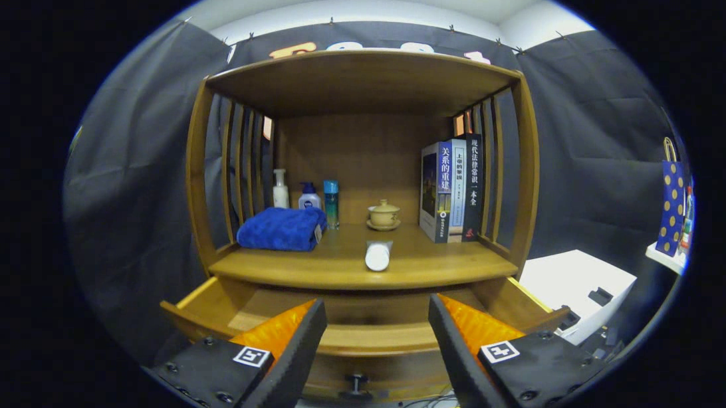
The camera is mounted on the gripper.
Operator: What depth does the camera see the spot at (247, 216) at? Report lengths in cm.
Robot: 51.3
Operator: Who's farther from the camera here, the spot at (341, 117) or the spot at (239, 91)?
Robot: spot at (341, 117)
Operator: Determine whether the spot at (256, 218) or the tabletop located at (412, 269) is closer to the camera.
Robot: tabletop located at (412, 269)
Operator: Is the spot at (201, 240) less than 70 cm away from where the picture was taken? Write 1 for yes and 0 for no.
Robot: 1
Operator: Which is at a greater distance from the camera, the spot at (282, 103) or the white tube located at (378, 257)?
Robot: spot at (282, 103)
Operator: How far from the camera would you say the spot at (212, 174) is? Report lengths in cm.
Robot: 80.1
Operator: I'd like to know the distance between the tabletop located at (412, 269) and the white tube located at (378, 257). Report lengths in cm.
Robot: 7.1
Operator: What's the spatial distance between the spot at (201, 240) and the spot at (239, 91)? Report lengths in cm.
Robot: 36.8
